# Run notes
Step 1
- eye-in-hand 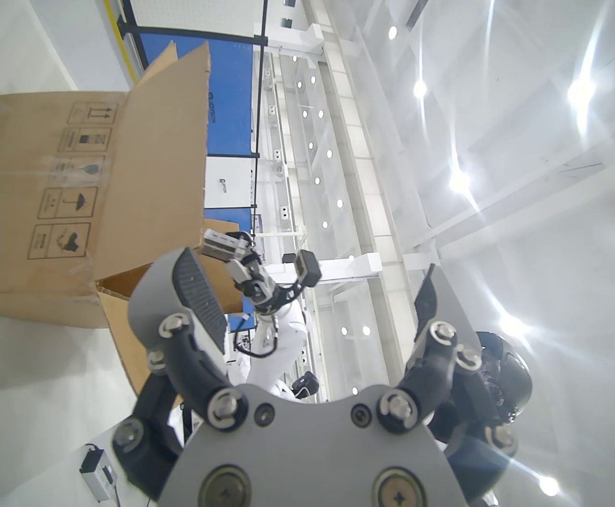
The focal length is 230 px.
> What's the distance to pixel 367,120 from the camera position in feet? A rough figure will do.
18
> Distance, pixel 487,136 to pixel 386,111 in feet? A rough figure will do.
8
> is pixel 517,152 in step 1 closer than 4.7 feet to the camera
No
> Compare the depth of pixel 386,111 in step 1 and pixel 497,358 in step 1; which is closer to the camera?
pixel 497,358 in step 1
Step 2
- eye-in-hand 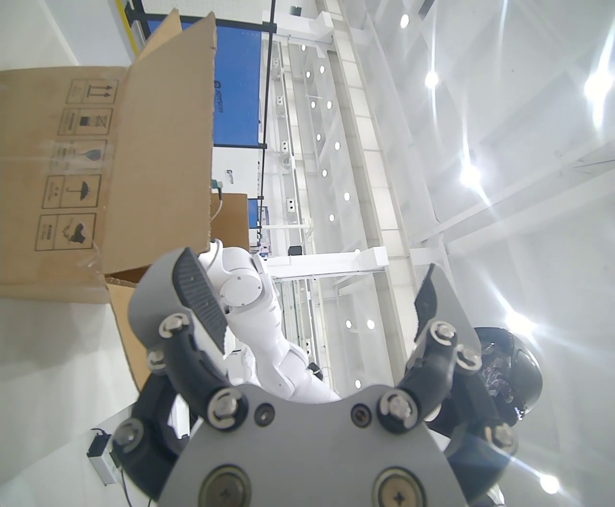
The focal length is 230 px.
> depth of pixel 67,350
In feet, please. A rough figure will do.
1
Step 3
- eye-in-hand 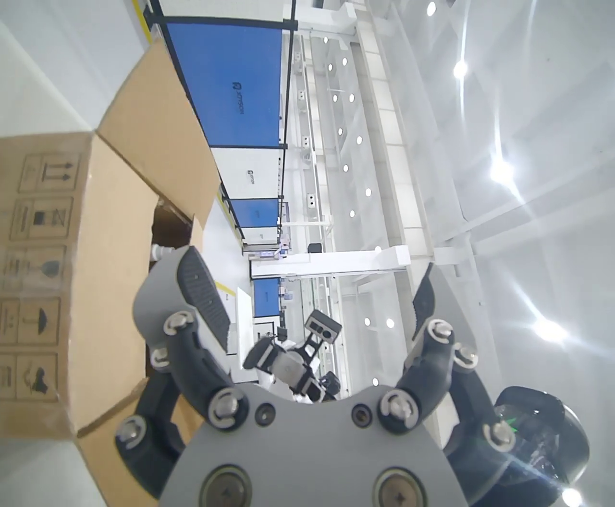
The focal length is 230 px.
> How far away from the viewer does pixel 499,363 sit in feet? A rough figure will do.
13
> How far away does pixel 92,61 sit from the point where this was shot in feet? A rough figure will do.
4
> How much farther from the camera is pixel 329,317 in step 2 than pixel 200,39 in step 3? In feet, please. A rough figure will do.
16
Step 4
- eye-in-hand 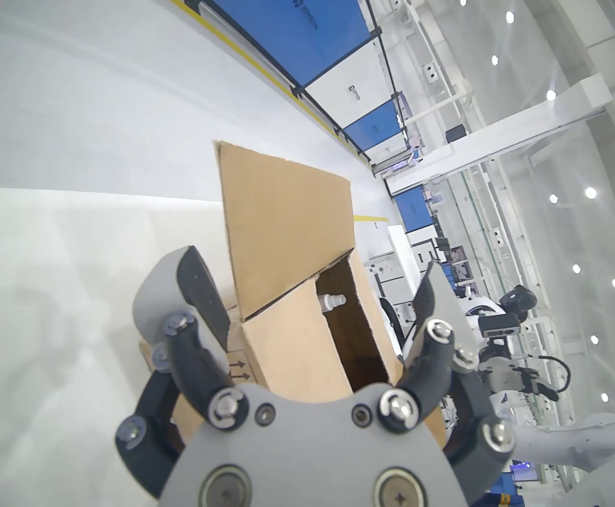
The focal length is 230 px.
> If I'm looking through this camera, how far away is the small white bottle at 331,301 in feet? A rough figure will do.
1
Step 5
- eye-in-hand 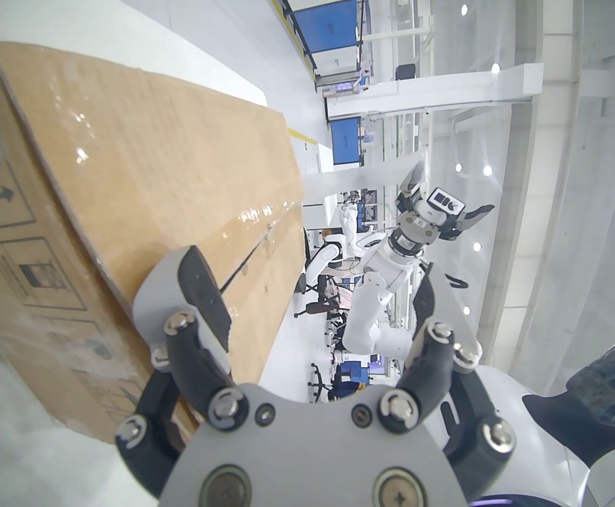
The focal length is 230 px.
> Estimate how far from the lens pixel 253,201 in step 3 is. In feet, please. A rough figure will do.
14
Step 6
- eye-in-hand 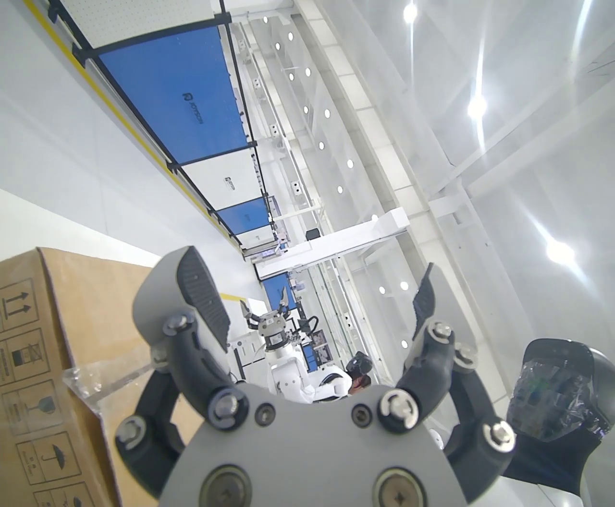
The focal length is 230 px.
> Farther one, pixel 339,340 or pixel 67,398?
pixel 339,340
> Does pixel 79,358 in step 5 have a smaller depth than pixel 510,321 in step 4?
Yes
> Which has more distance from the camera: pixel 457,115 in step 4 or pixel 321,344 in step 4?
pixel 457,115 in step 4
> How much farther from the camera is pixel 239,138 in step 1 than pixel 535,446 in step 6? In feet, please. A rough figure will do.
8
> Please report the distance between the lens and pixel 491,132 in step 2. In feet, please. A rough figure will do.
12
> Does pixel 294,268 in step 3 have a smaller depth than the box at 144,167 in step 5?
No
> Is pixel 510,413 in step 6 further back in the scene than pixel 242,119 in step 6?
No
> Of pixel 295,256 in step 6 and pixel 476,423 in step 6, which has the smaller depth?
pixel 476,423 in step 6
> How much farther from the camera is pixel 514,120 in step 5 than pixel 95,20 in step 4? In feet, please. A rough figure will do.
10
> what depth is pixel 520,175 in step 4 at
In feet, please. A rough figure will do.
16
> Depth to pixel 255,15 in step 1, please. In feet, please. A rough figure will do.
6
